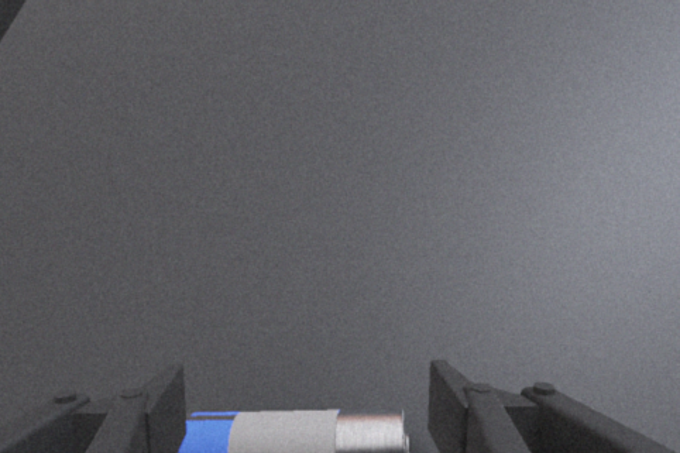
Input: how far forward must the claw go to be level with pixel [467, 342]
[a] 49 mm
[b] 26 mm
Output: b
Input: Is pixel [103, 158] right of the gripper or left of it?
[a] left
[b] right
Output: a
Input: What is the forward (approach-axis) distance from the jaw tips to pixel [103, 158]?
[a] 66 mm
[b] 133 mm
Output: b
